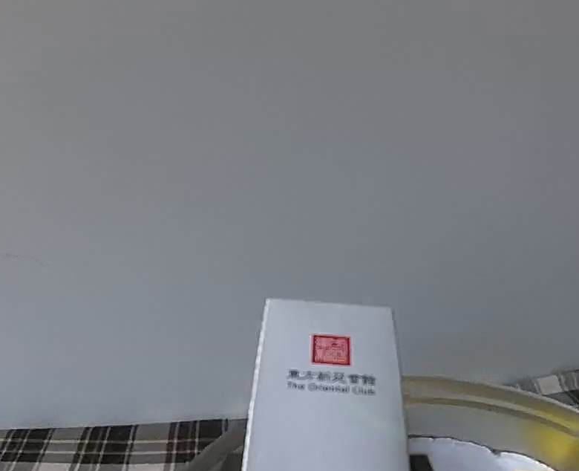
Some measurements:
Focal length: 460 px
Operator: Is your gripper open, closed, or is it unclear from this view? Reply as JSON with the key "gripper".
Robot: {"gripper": "unclear"}
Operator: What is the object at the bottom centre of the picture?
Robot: a white box with printed text
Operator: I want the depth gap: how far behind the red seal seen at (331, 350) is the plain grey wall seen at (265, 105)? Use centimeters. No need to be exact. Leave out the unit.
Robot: 16
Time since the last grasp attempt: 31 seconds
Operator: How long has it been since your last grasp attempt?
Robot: 31 seconds
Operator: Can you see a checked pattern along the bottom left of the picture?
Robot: Yes, there is a checked pattern along the bottom left.
